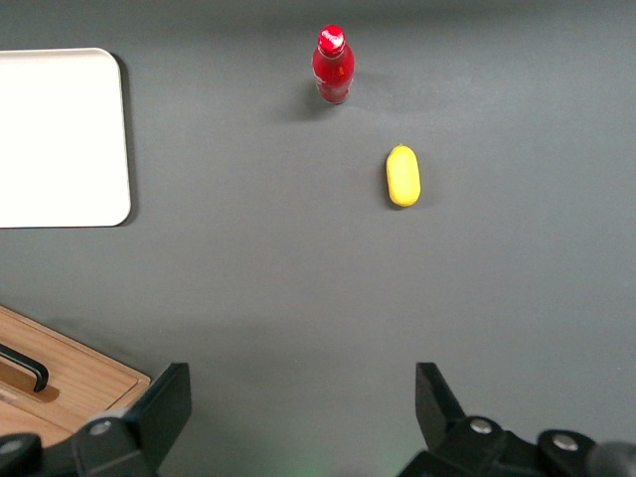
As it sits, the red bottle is 7 inches tall.
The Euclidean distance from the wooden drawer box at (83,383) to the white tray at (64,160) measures 13 inches.
